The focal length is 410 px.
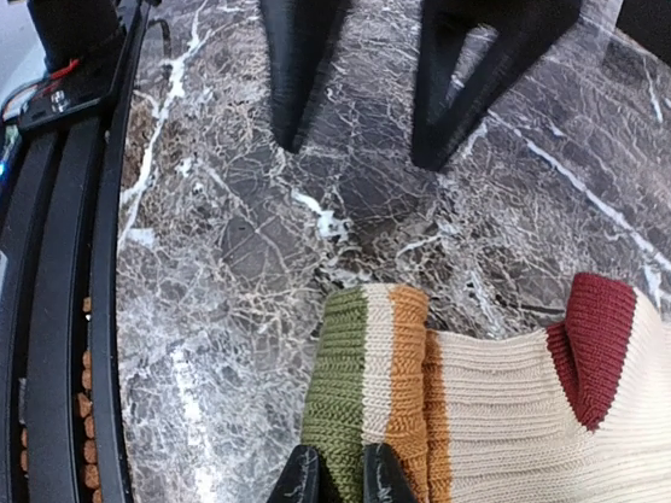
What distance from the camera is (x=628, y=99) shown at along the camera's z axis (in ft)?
0.712

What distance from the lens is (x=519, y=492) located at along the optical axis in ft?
0.309

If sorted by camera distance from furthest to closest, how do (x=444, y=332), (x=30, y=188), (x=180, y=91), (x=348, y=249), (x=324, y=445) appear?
(x=180, y=91), (x=30, y=188), (x=348, y=249), (x=444, y=332), (x=324, y=445)

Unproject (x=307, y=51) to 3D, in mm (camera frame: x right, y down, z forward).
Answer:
(-7, -50, 95)

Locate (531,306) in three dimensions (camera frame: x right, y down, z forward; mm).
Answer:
(68, 19, 132)

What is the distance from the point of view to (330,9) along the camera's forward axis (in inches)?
3.41

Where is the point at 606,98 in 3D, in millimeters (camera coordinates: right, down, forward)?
(175, -100, 216)

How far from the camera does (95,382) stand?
0.117 metres

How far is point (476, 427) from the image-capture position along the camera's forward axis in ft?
0.341

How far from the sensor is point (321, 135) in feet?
0.617

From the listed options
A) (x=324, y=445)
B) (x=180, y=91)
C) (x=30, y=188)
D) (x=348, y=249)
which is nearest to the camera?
(x=324, y=445)

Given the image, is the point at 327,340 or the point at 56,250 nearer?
the point at 327,340

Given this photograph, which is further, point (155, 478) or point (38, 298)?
point (38, 298)

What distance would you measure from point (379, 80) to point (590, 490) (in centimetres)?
21.5

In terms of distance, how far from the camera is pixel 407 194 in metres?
0.164

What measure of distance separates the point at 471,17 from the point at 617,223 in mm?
109

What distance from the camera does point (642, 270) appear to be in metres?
0.138

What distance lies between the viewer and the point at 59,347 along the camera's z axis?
12.4 centimetres

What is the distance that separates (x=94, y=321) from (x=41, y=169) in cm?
11.5

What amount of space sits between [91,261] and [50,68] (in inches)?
7.73

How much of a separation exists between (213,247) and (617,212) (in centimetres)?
17.4

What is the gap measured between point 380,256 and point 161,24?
294 mm
